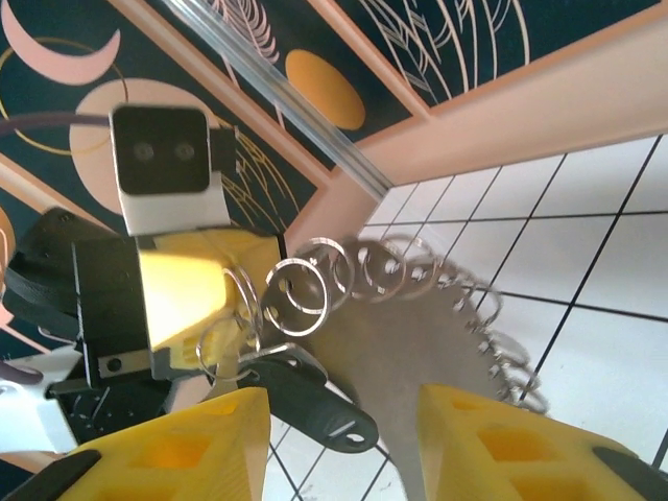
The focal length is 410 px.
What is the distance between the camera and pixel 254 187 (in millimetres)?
809

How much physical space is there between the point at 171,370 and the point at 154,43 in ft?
2.478

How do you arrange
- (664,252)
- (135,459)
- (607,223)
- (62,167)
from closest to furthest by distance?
1. (135,459)
2. (664,252)
3. (607,223)
4. (62,167)

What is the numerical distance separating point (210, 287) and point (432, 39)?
490 millimetres

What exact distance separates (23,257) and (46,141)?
0.561 m

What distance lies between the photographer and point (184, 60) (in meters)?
0.748

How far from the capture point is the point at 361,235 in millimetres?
813

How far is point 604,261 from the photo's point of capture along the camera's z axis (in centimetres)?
35.6

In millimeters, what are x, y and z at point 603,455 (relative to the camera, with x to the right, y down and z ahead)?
(40, 30, 60)

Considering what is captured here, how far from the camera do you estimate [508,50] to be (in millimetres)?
453

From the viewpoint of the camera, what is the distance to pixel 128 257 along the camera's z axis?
188 millimetres

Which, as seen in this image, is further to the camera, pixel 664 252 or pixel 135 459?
pixel 664 252

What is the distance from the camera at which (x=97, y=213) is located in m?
0.702

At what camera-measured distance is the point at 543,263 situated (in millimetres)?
410

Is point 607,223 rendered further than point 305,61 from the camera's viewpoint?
No

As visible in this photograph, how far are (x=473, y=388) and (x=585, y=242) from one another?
317mm

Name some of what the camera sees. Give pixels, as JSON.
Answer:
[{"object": "key", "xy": [312, 409]}]

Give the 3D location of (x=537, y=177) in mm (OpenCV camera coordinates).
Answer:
(250, -94, 503)
